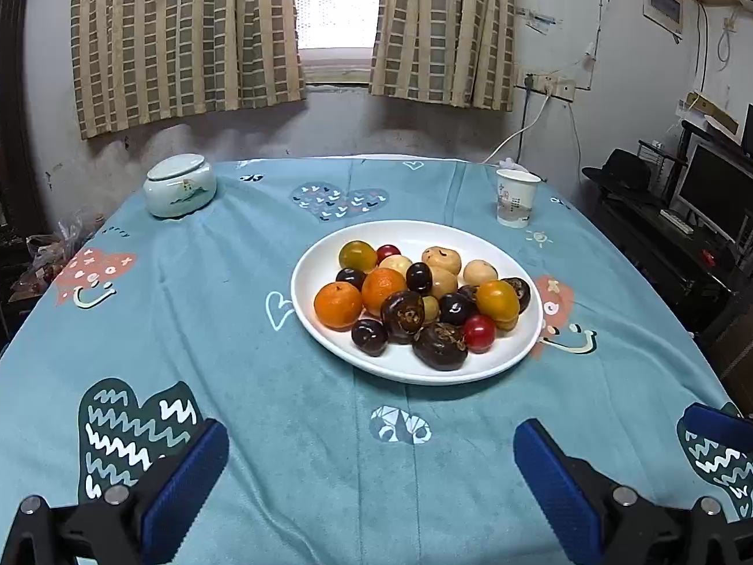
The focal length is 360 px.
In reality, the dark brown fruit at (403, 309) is 39 millimeters wide.
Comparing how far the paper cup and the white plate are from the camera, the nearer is the white plate.
